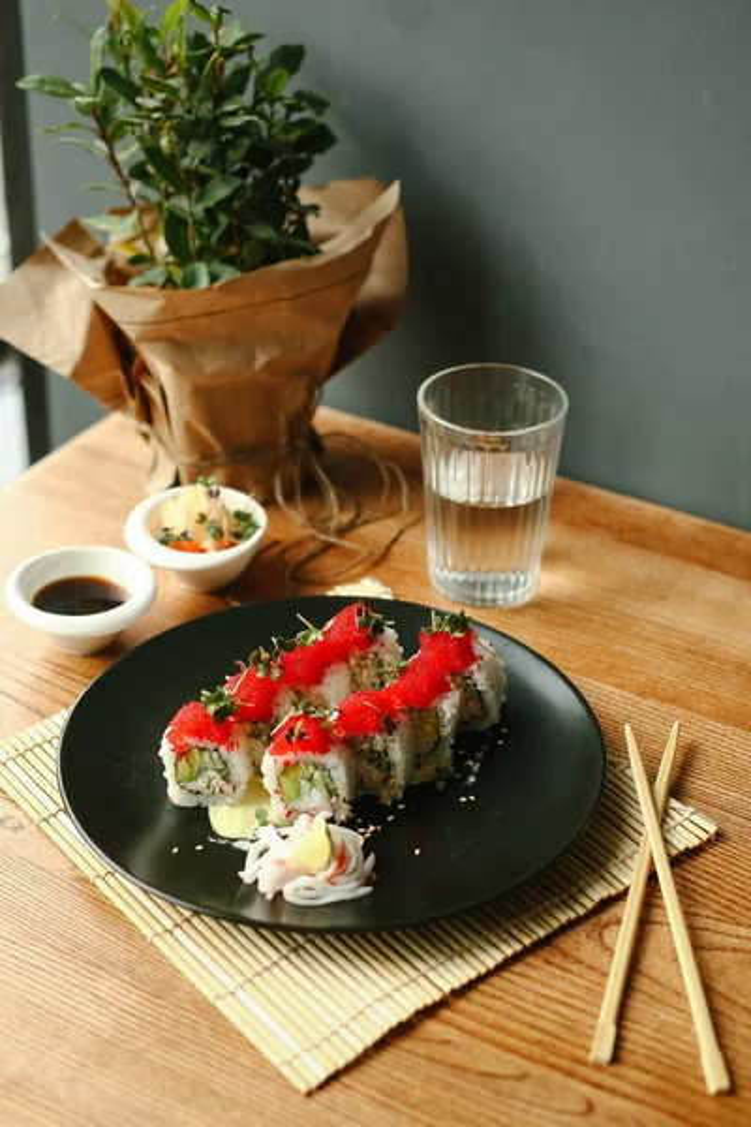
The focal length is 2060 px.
(1) Depth reading at the white ceramic bowl located at (188, 562) in inches?
Solution: About 46.9 inches
(2) What is the depth value of the glass of water located at (489, 478) in inches?
Solution: About 47.0 inches
(3) For this image, determine the depth of the black plate located at (408, 846). I need it in inches.
Solution: About 39.5 inches
(4) Give the depth of the wooden chopstick located at (678, 932) relative to the camera. I need it in inches.
Solution: About 38.3 inches
